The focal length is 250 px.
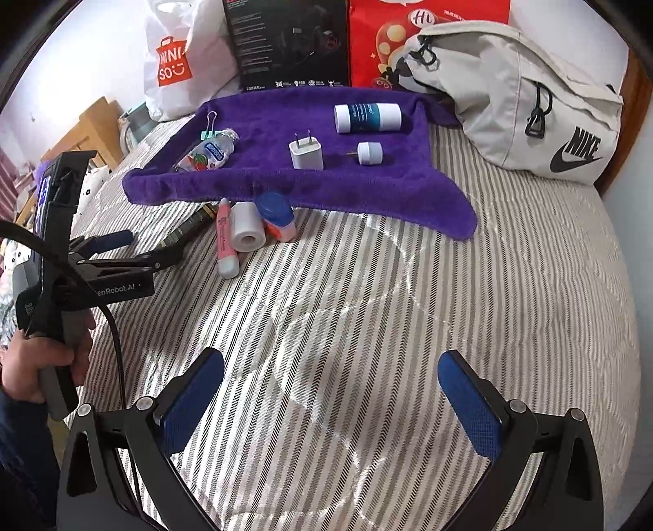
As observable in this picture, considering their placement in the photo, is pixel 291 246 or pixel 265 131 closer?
pixel 291 246

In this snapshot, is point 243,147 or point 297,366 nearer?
point 297,366

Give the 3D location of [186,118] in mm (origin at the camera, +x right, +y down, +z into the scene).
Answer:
(-297, -327, 376)

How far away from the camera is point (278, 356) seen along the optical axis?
0.158 m

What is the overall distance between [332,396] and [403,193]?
0.150 meters

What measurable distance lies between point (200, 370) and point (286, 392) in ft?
0.251

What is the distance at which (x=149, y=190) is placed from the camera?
0.225 meters

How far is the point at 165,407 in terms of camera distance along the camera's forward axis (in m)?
0.060

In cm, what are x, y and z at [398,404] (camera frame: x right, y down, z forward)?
(4.2, 7.9, 13.8)

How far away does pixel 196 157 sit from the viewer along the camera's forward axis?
221 millimetres

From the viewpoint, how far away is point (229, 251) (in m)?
0.188

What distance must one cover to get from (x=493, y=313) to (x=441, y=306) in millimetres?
44

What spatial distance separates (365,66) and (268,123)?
17.5 cm

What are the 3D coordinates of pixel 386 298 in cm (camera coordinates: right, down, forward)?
(3.9, 1.4, 17.2)

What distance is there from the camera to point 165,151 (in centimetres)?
25.3

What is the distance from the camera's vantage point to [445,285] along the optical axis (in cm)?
17.3

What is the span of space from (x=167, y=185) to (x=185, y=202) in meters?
0.031

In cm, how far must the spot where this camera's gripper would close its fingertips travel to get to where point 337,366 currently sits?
3.1

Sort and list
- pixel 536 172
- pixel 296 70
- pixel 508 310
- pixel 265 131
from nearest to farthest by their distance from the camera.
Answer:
pixel 508 310 → pixel 536 172 → pixel 265 131 → pixel 296 70

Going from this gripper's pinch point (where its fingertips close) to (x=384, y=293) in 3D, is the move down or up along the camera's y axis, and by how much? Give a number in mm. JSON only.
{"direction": "up", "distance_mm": 26}

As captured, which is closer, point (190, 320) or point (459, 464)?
point (459, 464)

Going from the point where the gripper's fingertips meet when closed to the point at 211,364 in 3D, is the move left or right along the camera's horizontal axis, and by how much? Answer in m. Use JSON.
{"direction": "left", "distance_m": 0.051}

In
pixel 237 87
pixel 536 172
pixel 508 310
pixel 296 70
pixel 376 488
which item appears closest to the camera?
pixel 376 488

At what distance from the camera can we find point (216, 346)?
0.162m

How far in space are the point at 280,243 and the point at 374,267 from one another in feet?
0.255

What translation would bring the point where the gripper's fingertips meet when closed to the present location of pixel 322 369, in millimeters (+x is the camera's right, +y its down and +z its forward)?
(-7, 21, 23)

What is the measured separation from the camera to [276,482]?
0.118 m
